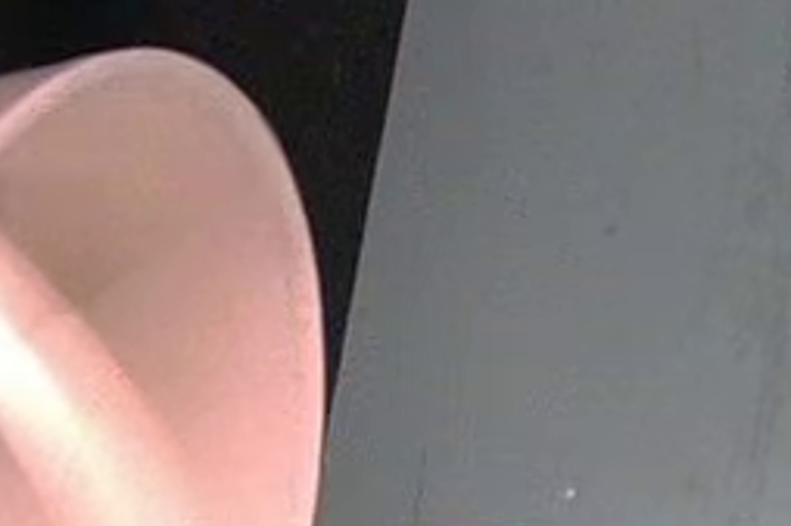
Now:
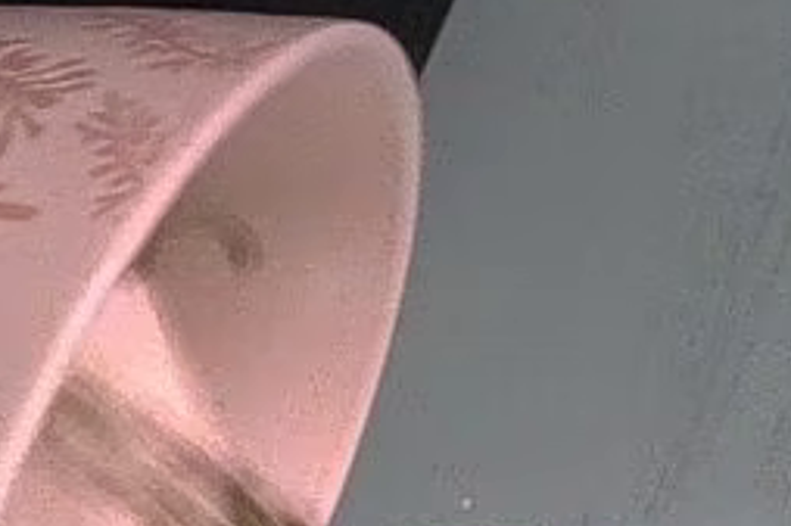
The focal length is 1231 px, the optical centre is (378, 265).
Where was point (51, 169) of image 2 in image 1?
out of view
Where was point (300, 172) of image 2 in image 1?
[172, 203]
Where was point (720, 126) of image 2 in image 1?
[732, 61]
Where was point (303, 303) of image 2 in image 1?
[223, 325]
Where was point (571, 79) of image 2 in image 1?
[574, 55]
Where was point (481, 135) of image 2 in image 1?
[500, 132]
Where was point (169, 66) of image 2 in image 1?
out of view
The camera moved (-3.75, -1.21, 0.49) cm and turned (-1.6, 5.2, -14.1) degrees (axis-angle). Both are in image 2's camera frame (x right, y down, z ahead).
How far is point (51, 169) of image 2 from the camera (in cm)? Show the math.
In image 1: out of view, so can't triangulate
Depth by eye ~ 12.3 cm
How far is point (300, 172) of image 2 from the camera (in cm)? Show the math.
In image 1: (172, 203)
Lens distortion: small
Corrected for the turn = (172, 203) rotated by (1.6, -5.2, 14.1) degrees = (82, 104)
Disparity in x = 82 - 300 = -218 px
Pixels from centre = 82 - 378 = -296 px
Depth = (focal length * move right - pixels from centre * move ahead) / disparity = (1231 * (-3.75) - (-296) * 0.49) / (-218) = (-4616.25 - (-145.04)) / (-218) = -4471.21 / (-218) = 20.5 cm
